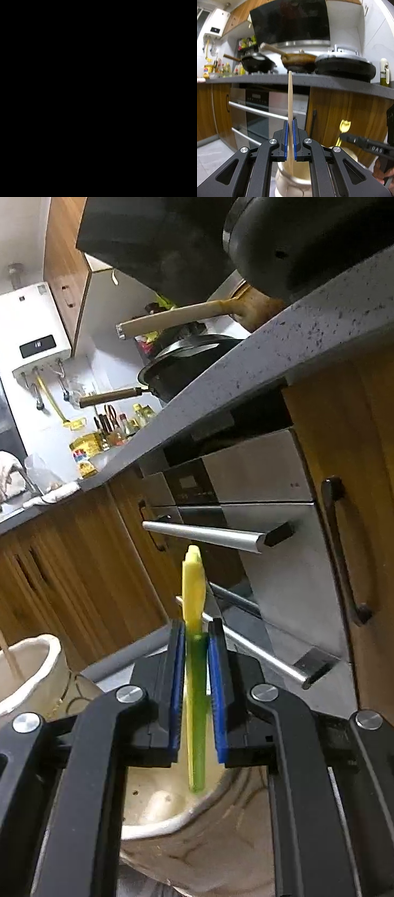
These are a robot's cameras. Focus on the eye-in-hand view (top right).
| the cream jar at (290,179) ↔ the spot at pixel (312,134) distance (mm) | 341 |
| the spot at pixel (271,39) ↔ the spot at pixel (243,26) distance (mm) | 480 |
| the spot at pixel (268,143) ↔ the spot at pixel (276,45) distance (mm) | 1126 |
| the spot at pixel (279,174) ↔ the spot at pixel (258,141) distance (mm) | 516 |
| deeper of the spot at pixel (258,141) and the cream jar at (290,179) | spot at pixel (258,141) |
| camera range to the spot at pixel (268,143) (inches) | 2.9 |
